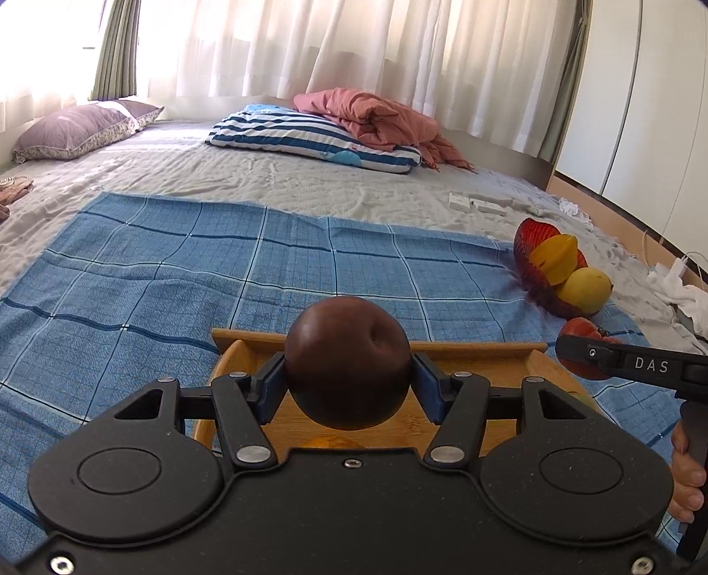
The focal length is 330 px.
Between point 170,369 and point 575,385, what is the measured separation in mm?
405

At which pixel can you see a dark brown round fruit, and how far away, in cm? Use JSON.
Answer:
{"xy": [348, 363], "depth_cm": 12.2}

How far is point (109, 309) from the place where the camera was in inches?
11.07

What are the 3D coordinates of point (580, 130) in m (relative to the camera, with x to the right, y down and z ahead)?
(1.138, -0.742, 1.233)

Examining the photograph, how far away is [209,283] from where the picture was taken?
34.1 centimetres

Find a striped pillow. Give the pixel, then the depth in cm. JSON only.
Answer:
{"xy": [310, 137], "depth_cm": 94.7}

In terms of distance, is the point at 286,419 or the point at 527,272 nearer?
the point at 286,419

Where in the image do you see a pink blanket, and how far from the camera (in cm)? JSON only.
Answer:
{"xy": [376, 115], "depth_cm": 95.2}

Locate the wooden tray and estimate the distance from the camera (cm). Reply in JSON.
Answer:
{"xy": [478, 350], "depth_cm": 32.9}

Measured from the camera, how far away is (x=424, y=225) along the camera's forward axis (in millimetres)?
682

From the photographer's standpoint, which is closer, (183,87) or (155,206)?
(155,206)

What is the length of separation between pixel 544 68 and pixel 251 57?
4.963 ft

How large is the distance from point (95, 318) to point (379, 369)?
311mm

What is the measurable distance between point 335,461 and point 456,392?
52mm

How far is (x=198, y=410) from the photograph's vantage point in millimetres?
89

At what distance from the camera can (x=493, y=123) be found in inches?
58.29

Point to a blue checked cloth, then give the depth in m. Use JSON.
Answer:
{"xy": [155, 274], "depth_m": 0.332}

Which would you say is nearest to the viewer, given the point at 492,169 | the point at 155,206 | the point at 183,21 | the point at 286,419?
the point at 286,419

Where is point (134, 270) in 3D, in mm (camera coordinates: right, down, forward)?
(-263, -11, 335)

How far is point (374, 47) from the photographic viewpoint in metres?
1.25

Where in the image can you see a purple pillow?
(80,128)

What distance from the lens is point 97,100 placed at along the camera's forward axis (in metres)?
0.93

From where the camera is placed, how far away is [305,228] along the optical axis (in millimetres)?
509
